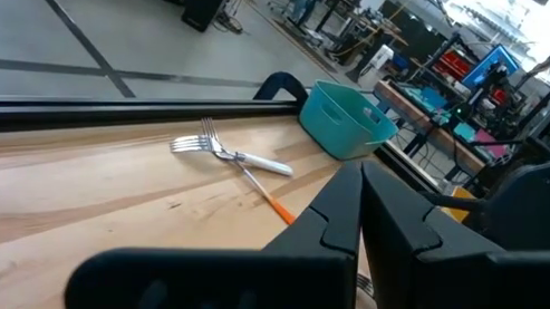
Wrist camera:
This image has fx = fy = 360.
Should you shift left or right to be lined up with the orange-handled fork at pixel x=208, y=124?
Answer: left
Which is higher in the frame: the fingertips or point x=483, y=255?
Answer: the fingertips
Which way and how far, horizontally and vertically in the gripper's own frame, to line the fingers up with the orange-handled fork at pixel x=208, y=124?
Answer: left 16.8 cm, down 11.3 cm
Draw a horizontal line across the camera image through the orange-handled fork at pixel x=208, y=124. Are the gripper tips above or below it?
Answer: below
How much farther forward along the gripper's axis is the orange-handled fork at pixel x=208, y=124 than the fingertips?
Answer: approx. 33.4 cm
